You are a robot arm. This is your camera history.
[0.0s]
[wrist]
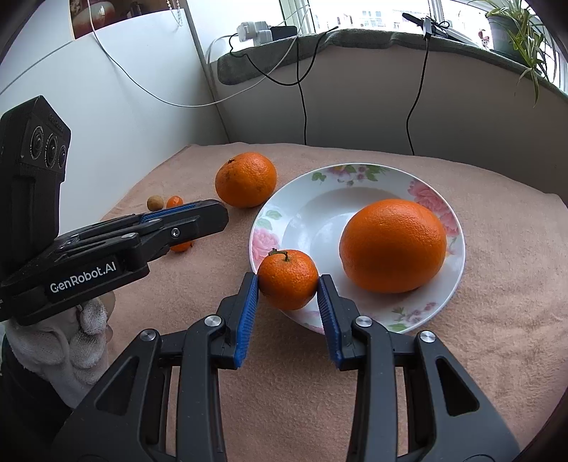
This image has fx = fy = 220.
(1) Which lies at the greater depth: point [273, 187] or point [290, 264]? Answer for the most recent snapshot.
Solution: point [273, 187]
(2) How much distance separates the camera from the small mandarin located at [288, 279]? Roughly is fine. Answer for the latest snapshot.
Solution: ~113 mm
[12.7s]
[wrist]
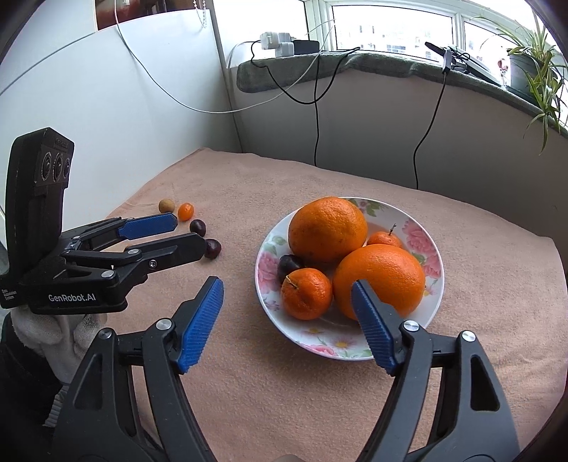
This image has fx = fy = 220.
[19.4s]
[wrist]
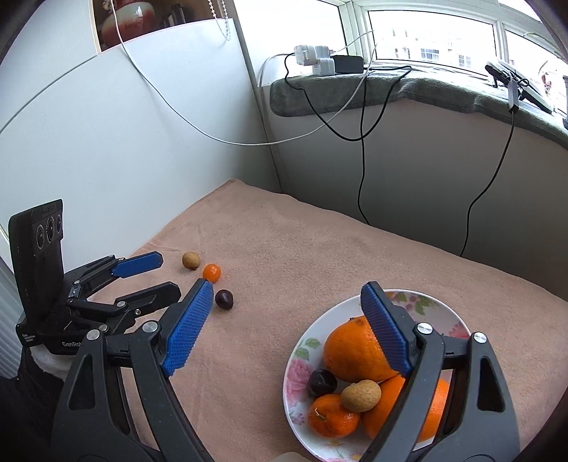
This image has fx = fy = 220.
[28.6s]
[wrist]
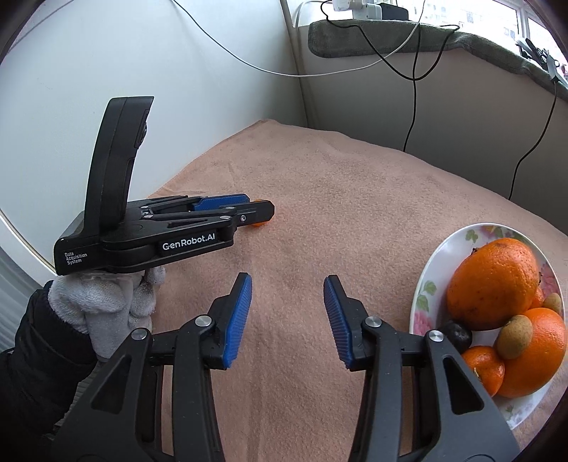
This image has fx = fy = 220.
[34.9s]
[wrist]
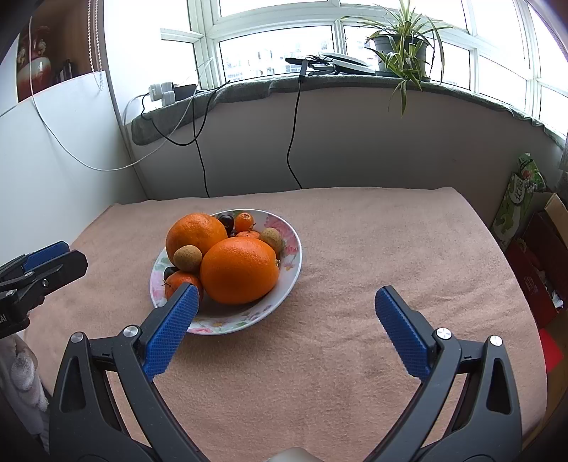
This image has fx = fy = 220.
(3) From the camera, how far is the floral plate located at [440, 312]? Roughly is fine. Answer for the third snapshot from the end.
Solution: ~159 mm
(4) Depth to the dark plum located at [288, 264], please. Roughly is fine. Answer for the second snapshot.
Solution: ~185 mm
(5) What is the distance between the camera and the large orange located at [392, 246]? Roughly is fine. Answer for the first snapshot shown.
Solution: ~114 mm
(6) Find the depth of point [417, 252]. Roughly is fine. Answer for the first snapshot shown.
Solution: ~109 mm
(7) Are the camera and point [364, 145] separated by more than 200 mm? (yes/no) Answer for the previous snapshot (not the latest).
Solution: yes
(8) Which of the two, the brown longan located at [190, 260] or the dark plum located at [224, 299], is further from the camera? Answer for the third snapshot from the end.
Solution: the brown longan
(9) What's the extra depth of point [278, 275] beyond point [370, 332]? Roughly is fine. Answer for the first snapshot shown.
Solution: ~46 mm
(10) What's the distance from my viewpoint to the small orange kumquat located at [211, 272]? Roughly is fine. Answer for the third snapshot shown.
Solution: ~284 mm
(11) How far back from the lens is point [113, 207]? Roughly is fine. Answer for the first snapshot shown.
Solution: ~349 mm
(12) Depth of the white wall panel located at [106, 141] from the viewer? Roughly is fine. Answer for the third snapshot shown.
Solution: ~261 mm
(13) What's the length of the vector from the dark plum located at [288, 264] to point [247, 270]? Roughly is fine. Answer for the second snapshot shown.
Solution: ~70 mm
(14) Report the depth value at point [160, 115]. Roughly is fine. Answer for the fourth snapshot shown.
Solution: ~264 mm
